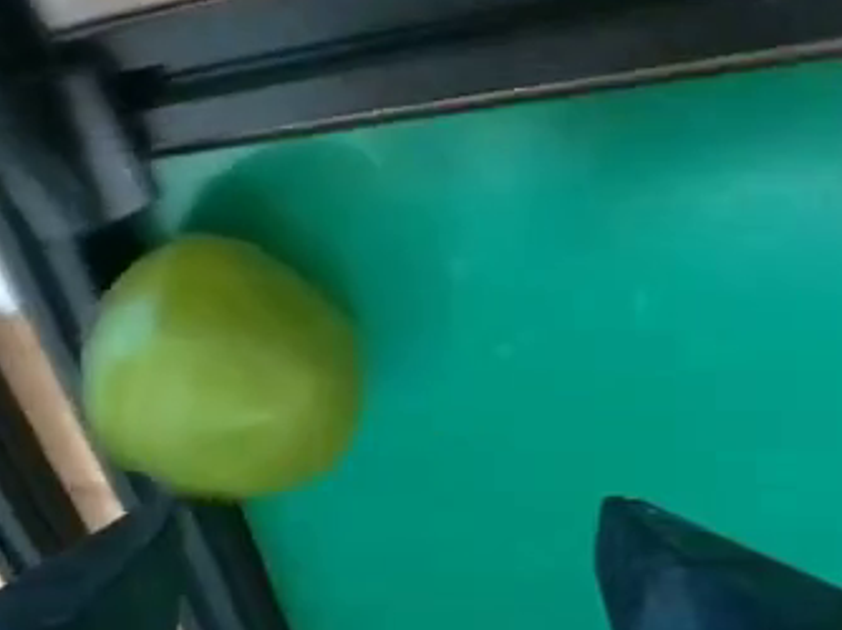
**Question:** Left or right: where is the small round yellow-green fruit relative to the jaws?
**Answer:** left

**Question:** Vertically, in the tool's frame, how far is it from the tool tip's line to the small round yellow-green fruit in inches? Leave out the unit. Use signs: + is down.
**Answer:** -0.6

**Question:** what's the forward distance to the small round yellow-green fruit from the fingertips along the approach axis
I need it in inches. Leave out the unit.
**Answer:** 1.3

